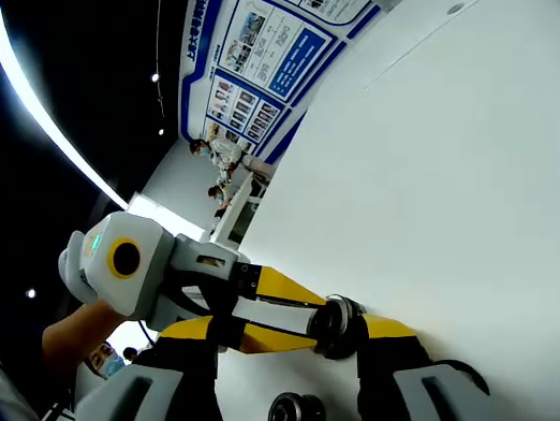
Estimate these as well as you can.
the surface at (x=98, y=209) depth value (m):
2.735
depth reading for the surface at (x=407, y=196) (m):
0.146
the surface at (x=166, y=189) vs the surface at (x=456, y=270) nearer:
surface at (x=456, y=270)
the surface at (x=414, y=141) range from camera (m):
0.164
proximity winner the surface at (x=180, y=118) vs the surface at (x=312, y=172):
surface at (x=312, y=172)
